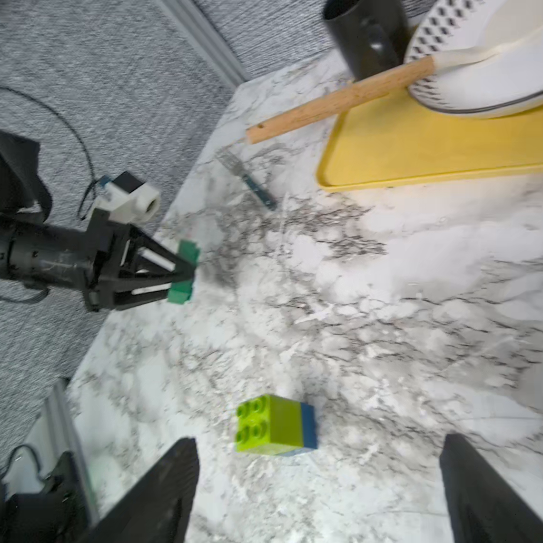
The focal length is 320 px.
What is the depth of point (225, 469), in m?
0.308
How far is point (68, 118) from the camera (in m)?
0.612
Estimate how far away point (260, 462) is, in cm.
28.9
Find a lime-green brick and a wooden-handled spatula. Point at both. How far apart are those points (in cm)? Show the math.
Lime-green brick: pixel (269, 431), depth ~ 22.3 cm
Wooden-handled spatula: pixel (507, 32), depth ~ 29.8 cm
Gap across the image ~ 37.7 cm
Depth gap = 29.8 - 22.3 = 7.5 cm
Distance = sqrt(gap across the image**2 + depth gap**2) = sqrt(37.7**2 + 7.5**2) = 38.4 cm
